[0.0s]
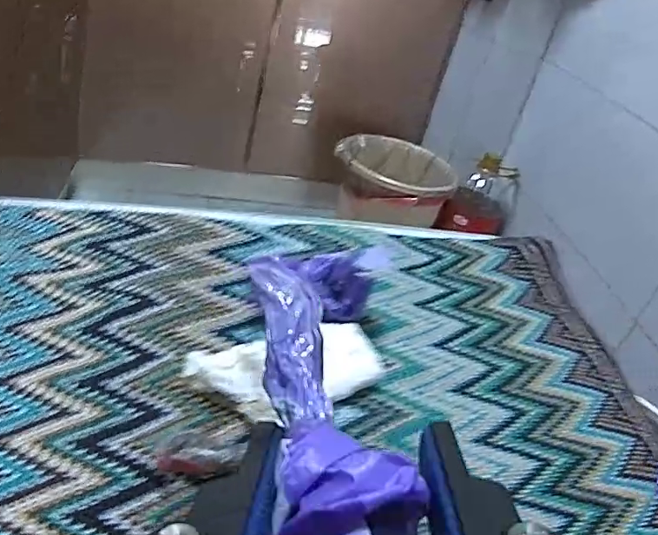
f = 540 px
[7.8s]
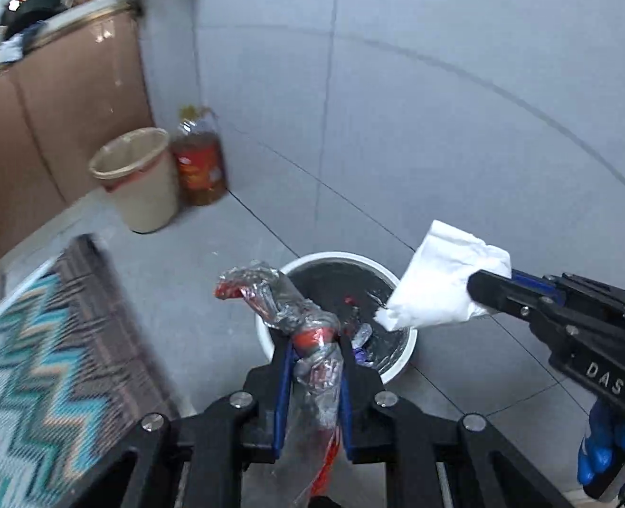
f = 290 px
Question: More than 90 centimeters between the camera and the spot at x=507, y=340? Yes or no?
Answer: no

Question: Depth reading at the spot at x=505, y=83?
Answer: 22.9 centimeters

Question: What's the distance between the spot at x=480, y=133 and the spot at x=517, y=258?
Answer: 17.3 centimeters

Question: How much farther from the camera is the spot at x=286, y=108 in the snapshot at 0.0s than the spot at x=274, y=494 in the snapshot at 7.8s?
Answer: 121.9 centimeters

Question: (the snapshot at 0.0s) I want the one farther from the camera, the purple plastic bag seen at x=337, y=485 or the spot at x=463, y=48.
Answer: the spot at x=463, y=48

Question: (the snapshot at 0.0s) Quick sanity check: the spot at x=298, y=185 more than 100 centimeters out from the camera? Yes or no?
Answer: yes

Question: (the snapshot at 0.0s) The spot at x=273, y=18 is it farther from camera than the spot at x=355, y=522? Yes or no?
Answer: yes

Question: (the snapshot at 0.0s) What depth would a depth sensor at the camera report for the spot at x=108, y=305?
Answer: 33.4 centimeters

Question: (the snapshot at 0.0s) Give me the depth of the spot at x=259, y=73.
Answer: 122.7 centimeters

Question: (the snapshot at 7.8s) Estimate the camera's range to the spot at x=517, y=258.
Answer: 32.5 centimeters

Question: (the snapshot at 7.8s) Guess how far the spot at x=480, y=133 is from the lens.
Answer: 28.9 centimeters

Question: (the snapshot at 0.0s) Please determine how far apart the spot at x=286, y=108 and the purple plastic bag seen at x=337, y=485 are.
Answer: 128.4 centimeters

